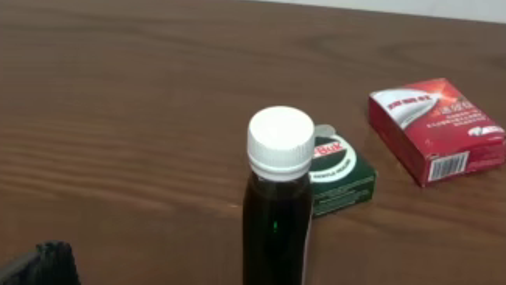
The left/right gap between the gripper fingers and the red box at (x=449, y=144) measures 3.9in to the right.
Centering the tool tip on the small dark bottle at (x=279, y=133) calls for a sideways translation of 0.4in to the left.
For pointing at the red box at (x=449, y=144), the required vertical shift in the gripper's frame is down.
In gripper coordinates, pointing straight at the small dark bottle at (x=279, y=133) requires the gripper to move down.
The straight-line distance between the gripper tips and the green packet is 9.1in.
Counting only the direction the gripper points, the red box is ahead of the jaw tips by 8.9in.
